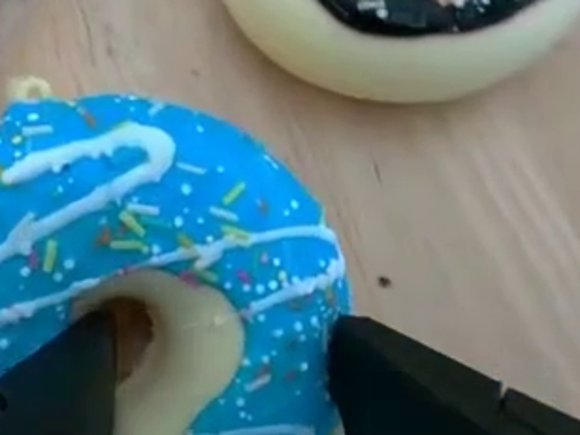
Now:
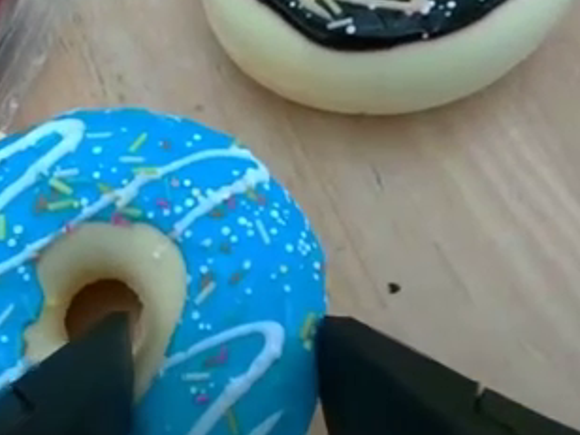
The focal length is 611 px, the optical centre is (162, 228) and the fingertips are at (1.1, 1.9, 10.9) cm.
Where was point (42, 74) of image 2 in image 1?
[26, 15]
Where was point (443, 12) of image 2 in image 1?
[476, 7]
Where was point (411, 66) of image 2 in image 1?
[432, 59]
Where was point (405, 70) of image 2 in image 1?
[426, 62]
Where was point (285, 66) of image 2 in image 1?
[302, 41]
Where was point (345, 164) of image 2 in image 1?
[343, 147]
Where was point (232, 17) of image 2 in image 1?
out of view
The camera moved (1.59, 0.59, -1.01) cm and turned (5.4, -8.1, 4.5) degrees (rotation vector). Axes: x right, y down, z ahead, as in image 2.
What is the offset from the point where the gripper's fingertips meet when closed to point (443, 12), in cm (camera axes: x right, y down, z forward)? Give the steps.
In image 1: (476, 7)
Lens distortion: small
Corrected for the turn = (476, 7) rotated by (-5.4, 8.1, -4.5) degrees = (564, 26)
Disparity in x = 564 - 443 = 121 px
Pixels from centre = 564 - 162 = 402 px
Depth = (focal length · move right - pixels from centre · move ahead) / disparity = (611 · 1.59 - 402 · (-1.01)) / 121 = (971.49 - (-406.02)) / 121 = 1377.51 / 121 = 11.4 cm
Right of the camera = (x - centre x) · depth / focal length = (443 - 162) · 11.4 / 611 = 5.2 cm
Down from the camera = (y - centre y) · depth / focal length = (12 - 228) · 11.4 / 611 = -4.0 cm
From the fingertips = (right, down, depth) - fingertips = (5.2, -4.0, 11.4) - (1.1, 1.9, 10.9) = (4.1, -5.9, 0.5) cm
Between the fingers? no
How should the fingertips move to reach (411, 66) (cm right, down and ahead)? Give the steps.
In image 1: (432, 59)
Lens distortion: small
Corrected for the turn = (432, 59) rotated by (-5.4, 8.1, -4.5) degrees = (522, 84)
Disparity in x = 522 - 411 = 111 px
Pixels from centre = 522 - 162 = 360 px
Depth = (focal length · move right - pixels from centre · move ahead) / disparity = (611 · 1.59 - 360 · (-1.01)) / 111 = (971.49 - (-363.6)) / 111 = 1335.09 / 111 = 12.0 cm
Right of the camera = (x - centre x) · depth / focal length = (411 - 162) · 12.0 / 611 = 4.9 cm
Down from the camera = (y - centre y) · depth / focal length = (66 - 228) · 12.0 / 611 = -3.2 cm
From the fingertips = (right, down, depth) - fingertips = (4.9, -3.2, 12.0) - (1.1, 1.9, 10.9) = (3.8, -5.1, 1.1) cm
Between the fingers? no
